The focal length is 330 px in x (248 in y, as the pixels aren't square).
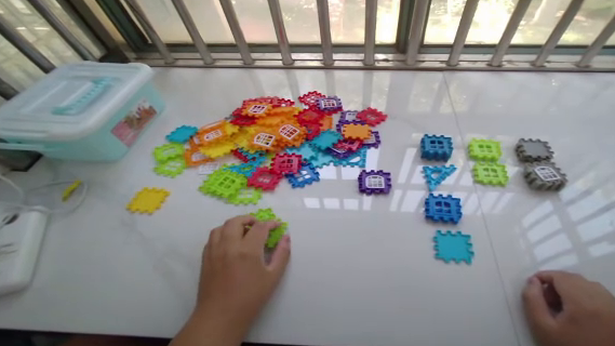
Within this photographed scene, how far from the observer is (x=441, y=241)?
0.482 m

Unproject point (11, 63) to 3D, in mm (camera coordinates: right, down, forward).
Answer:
(-1065, -535, 1265)

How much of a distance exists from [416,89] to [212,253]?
733 millimetres

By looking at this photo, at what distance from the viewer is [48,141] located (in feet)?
1.768

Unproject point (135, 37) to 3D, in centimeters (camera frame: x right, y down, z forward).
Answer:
(-44.6, -46.8, 85.4)

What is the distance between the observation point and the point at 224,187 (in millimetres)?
579

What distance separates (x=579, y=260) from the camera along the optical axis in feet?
5.112

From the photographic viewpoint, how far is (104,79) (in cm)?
62.8

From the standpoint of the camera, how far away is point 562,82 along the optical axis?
70.7 cm

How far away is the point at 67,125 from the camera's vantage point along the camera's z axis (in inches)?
21.45

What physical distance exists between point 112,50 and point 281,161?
0.612 meters

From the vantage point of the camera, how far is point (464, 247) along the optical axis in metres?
0.475

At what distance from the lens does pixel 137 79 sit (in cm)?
60.5

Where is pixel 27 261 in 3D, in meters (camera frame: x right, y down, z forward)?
(-0.377, 0.148, 0.546)

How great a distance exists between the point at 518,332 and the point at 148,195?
0.568 meters
